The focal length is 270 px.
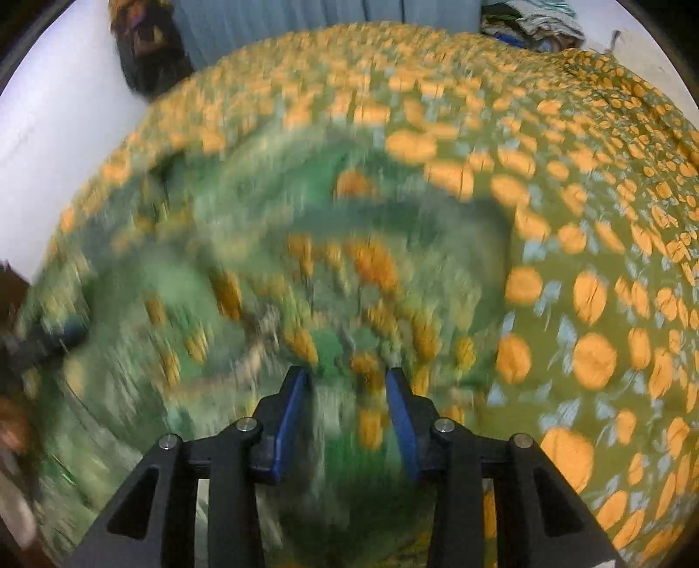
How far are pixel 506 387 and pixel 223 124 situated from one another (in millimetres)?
502

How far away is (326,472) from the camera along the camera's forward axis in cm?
9.3

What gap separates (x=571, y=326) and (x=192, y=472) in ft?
0.727

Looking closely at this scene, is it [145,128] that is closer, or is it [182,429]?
[182,429]

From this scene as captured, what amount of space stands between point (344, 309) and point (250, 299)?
50mm

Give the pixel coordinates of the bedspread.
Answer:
(589, 306)

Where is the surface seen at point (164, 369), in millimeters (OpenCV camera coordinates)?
(-96, 36, 115)

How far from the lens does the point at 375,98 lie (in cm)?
30.8

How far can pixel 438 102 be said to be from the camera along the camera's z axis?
0.293 meters

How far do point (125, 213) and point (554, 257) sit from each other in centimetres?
42.4

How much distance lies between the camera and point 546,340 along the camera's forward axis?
0.139 meters

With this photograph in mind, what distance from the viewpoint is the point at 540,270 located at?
0.527ft

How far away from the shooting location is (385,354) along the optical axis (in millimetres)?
107

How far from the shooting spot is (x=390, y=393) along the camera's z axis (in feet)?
0.312

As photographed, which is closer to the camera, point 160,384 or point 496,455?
point 496,455

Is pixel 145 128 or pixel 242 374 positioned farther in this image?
pixel 145 128

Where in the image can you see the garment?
[261, 261]

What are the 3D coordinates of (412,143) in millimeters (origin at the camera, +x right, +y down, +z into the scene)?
(73, -170, 245)

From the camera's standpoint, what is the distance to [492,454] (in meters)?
0.059
